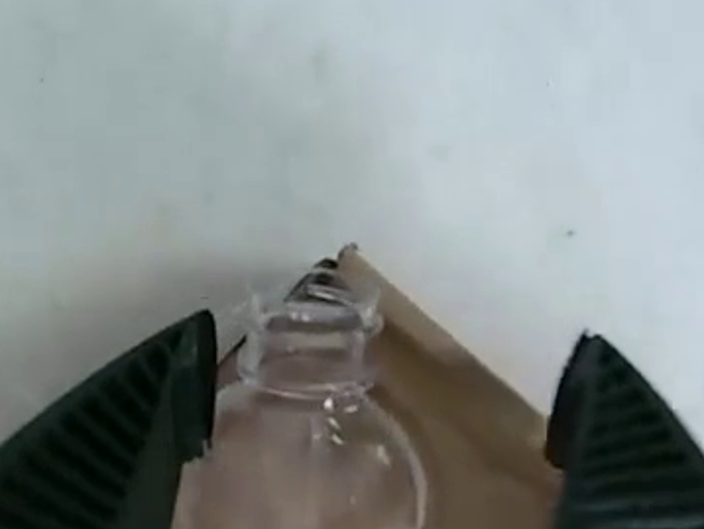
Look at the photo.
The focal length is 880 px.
- the spot at x=278, y=2 depth from viewpoint: 191 millimetres
- the spot at x=38, y=262 depth (from camera): 179 millimetres
- the spot at x=463, y=309 distance to camera: 185 millimetres
- depth reading for the spot at x=189, y=349: 129 millimetres
- Distance (the spot at x=583, y=293, the spot at x=177, y=38): 101 millimetres
- the spot at x=583, y=293 distance from lens: 188 millimetres
- the spot at x=463, y=309 / the spot at x=38, y=262 distance: 88 millimetres
- the spot at x=278, y=215 distance from lens: 184 millimetres
